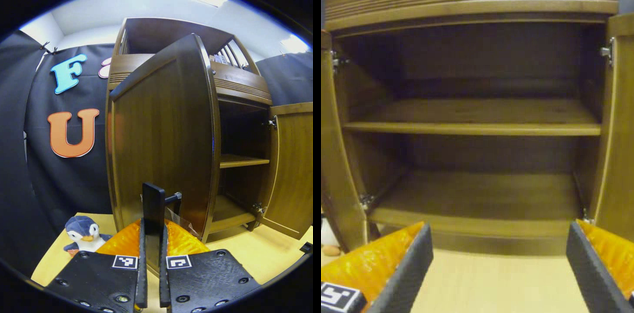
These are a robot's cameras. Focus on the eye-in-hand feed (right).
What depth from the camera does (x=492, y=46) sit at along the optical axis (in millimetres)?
751

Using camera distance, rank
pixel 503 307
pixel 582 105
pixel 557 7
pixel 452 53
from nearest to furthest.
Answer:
pixel 557 7
pixel 503 307
pixel 582 105
pixel 452 53

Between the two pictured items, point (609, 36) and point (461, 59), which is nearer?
point (609, 36)

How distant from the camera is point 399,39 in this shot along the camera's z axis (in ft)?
2.51

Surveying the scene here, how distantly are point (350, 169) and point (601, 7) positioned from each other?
616 millimetres

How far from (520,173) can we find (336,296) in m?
0.84

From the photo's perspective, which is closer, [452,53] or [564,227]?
[564,227]

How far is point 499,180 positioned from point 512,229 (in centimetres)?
25.4

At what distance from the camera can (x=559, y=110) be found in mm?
591

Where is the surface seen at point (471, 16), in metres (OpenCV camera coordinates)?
(-0.014, -0.265, 0.408)

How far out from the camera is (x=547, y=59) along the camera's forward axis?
2.446 feet

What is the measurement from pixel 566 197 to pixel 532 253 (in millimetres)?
204

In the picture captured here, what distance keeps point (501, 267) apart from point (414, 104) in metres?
0.52

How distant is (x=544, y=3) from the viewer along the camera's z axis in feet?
1.22

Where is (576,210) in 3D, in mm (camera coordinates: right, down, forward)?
(252, 167, 676)

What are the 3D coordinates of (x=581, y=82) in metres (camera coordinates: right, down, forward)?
(0.293, -0.233, 0.709)

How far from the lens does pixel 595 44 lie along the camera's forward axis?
48.9 cm

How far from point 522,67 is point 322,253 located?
0.84m

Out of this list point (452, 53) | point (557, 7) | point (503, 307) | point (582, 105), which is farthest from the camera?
point (452, 53)

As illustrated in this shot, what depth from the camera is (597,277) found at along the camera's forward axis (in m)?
0.10

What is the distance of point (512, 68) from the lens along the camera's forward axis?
2.544ft

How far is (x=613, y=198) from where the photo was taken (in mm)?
435

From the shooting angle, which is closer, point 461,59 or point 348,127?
point 348,127
